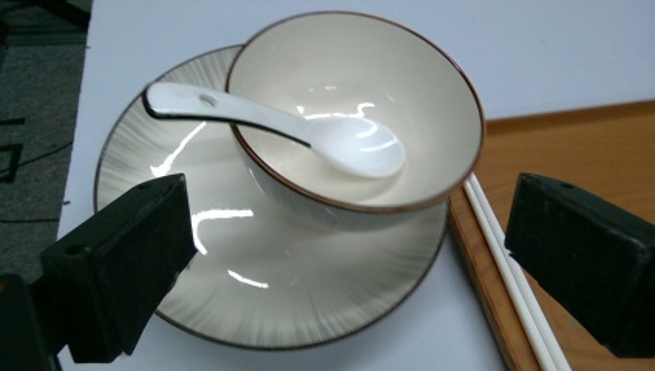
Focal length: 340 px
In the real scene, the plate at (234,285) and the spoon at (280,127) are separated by 3 inches, point to point.
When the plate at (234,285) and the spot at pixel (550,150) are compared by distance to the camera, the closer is the plate at (234,285).
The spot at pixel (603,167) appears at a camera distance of 9 inches.
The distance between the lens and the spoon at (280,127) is 6 inches.
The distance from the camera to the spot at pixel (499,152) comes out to 9 inches.
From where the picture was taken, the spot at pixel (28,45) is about 41 inches away.
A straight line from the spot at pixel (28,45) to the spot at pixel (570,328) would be 57 inches long.
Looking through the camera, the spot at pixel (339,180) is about 8 inches away.
